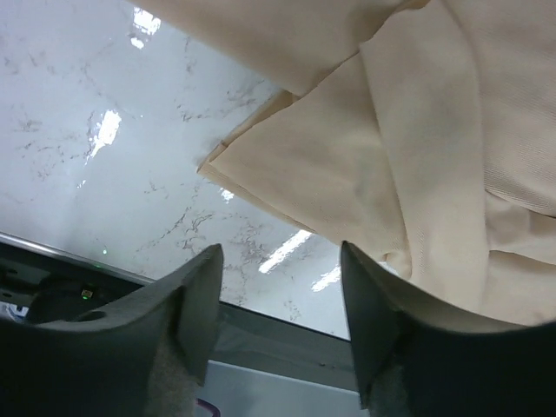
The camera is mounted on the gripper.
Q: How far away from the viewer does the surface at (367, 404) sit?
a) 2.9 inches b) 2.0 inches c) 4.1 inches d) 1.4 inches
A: c
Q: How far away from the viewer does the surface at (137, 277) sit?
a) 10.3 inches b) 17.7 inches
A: a
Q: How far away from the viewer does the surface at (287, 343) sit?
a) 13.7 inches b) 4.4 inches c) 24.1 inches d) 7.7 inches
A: a
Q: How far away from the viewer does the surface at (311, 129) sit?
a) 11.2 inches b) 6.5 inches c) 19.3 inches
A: b
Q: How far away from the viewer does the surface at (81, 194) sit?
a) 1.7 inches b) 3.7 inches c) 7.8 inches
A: c
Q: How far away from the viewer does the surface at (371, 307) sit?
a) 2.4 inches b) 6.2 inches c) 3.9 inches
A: c
